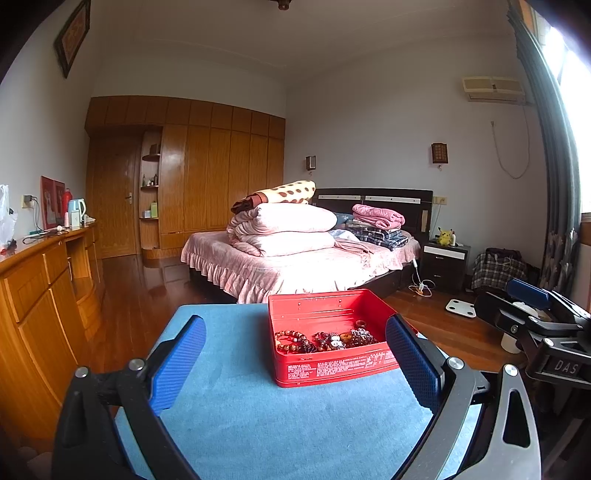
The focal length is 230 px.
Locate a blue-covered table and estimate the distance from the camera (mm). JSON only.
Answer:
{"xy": [240, 417], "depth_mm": 241}

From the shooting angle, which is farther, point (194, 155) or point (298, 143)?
point (298, 143)

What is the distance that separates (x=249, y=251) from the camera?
54.71 inches

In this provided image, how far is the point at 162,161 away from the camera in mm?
2769

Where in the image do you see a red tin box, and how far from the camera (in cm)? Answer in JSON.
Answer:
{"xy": [332, 369], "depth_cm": 31.3}

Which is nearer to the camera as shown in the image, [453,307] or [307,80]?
[453,307]

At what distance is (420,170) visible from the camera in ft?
7.564

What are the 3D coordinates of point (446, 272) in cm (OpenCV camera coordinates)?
(149.6, 20.4, 189.1)

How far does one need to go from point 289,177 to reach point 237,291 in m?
3.192

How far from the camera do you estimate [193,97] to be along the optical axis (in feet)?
9.080

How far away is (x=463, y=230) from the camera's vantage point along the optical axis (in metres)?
2.006

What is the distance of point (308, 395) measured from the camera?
293 mm

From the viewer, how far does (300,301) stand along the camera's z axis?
52.6cm

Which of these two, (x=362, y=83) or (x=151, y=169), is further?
(x=151, y=169)

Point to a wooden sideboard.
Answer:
[44,288]

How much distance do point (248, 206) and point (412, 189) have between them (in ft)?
6.785

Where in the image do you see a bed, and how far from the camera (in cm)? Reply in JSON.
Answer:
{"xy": [296, 259], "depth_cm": 134.6}

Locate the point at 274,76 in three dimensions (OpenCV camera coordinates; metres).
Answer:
(-0.411, -3.430, 3.463)

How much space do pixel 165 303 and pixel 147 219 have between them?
196.8 cm

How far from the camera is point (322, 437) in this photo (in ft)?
0.699

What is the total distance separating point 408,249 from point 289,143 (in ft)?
10.062
